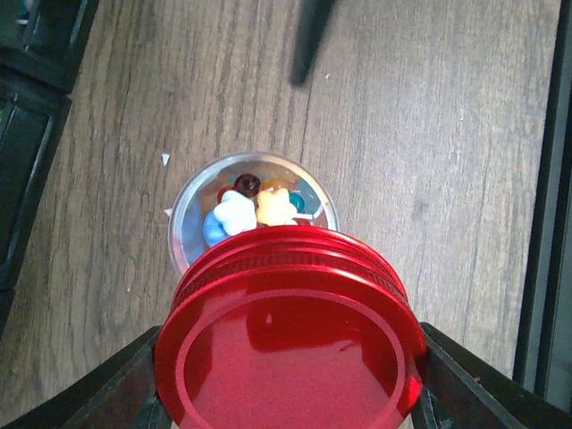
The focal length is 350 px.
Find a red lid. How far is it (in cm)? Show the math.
Position in the image: (292, 330)
Opposite edges: (164, 327), (419, 327)
Size in pixels = 419 − 164 = 255 px
Real size ≈ 5.5 cm
Depth = focal length × real size / size in pixels = 350 × 5.5 / 255 = 7.5 cm
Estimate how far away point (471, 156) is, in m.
0.26
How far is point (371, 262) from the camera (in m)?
0.08
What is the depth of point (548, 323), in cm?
26.0
